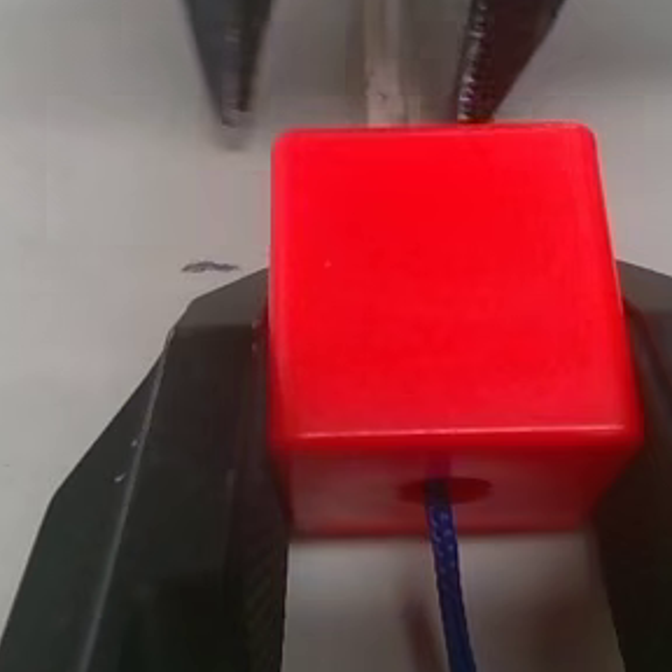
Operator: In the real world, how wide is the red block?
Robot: Best guess: 1.1 inches.
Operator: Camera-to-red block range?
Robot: The red block sits about 2.9 inches away.
